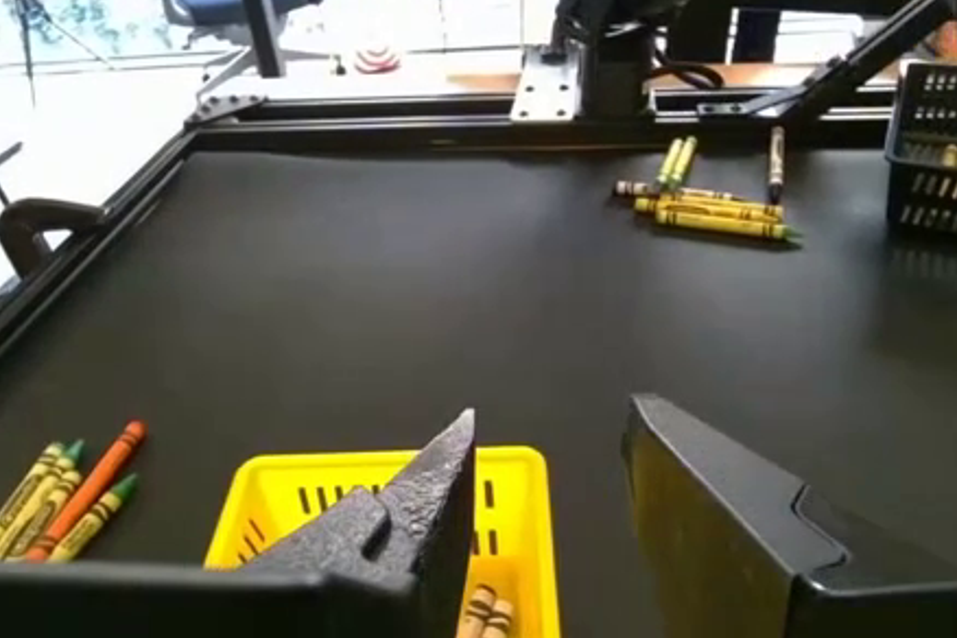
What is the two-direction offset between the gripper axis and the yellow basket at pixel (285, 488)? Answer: 8.0 centimetres to the left, then 9.8 centimetres down.
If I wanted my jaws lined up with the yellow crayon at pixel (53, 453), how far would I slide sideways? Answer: 21.4 centimetres to the left.
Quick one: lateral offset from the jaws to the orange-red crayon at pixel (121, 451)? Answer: 18.0 centimetres to the left.
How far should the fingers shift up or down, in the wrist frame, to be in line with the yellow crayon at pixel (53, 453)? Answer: 12.8 centimetres down.
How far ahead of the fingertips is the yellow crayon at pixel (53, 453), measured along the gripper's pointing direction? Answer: 20.1 centimetres.
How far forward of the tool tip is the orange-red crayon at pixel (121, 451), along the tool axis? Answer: 20.0 centimetres.
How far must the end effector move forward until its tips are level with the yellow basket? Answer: 12.9 centimetres.
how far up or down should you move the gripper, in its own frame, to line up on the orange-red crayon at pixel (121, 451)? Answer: 12.6 centimetres down.
